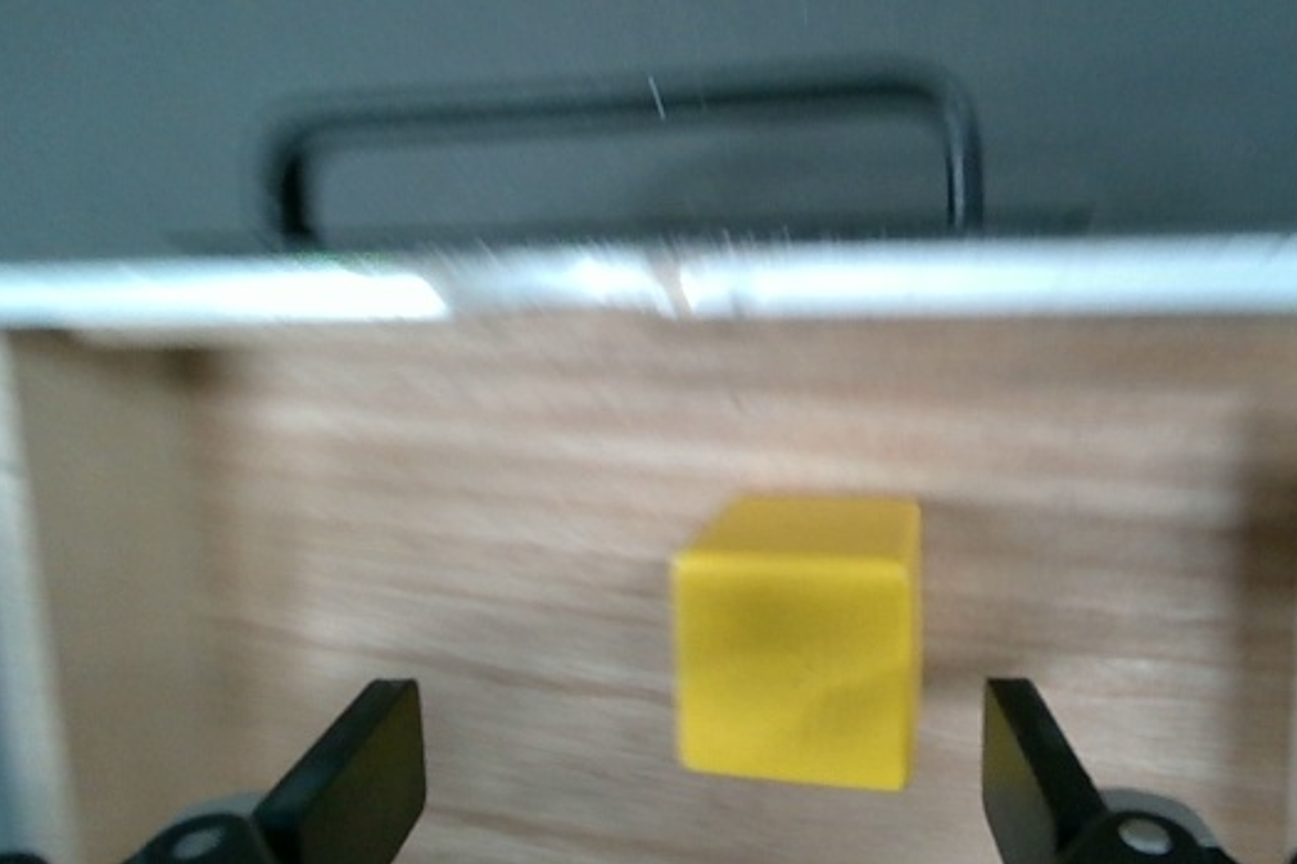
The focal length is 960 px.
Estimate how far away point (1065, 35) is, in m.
0.30
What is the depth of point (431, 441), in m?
0.28
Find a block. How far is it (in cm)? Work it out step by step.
Location: (798, 637)
Edge pixels: (674, 642), (922, 642)
Size in pixels = 922 - 674 = 248 px
Actual size ≈ 5.0 cm
Depth = focal length * actual size / size in pixels = 960 * 5.0 / 248 = 19.4 cm
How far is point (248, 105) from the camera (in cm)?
35.5
